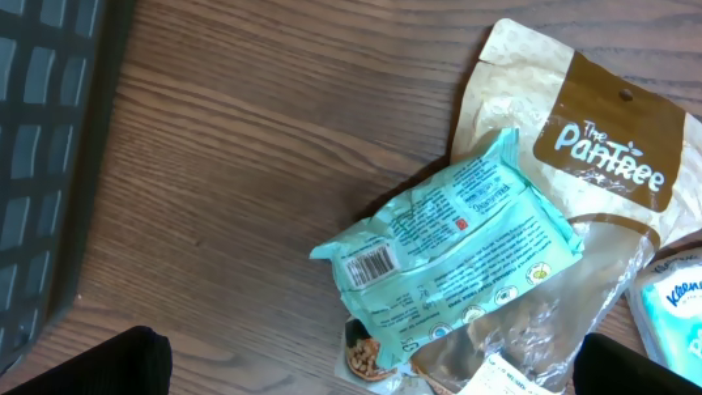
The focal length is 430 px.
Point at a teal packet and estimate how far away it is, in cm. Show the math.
Location: (468, 238)
Opposite edges: (352, 312), (541, 195)
Apparent size = √((541 - 352)² + (312 - 195)²) = 222 px
Actual size ≈ 11.4 cm
Distance = focal length · actual size / apparent size = 430 · 11.4 / 222 = 22.1 cm
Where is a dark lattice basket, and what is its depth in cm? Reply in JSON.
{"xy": [39, 17], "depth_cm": 18.3}
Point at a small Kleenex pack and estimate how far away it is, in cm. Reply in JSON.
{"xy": [686, 293], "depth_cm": 22.1}
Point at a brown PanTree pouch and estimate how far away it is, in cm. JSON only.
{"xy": [632, 168], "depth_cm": 20.5}
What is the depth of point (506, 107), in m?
0.216
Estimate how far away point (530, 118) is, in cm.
21.4
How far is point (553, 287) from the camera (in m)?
0.217
